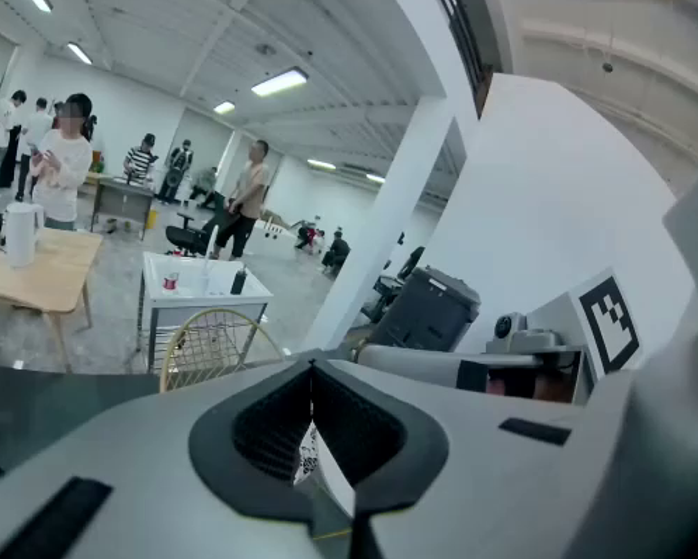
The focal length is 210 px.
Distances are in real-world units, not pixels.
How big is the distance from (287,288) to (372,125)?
2916 mm

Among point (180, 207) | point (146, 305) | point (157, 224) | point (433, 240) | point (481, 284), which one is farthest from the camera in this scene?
point (180, 207)

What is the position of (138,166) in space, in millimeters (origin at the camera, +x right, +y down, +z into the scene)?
(-2907, -1529, 1803)

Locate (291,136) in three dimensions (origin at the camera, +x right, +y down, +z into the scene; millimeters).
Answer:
(-1292, -3410, 4236)

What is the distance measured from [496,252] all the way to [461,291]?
0.817 m

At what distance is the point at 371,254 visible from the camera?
165.5 cm

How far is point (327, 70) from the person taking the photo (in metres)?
1.710

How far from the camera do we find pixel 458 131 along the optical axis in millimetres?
1656

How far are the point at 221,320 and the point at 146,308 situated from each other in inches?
43.72

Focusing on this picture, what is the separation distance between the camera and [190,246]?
1992 millimetres

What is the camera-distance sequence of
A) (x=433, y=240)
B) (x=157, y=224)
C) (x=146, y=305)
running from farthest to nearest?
(x=157, y=224), (x=433, y=240), (x=146, y=305)

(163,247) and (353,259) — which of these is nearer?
(353,259)

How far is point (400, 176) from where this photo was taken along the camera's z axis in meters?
1.550

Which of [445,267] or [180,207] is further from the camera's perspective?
[180,207]

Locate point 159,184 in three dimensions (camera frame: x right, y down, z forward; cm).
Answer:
(-459.3, -224.6, 358.3)

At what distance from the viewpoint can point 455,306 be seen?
1423mm

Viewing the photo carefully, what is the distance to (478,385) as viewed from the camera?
101 millimetres

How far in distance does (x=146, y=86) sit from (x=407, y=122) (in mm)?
5598

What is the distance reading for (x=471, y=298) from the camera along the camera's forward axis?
1.416m

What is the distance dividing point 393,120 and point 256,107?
3.249 meters

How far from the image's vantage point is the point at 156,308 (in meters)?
0.708

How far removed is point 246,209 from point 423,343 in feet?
7.884

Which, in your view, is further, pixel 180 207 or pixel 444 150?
pixel 180 207
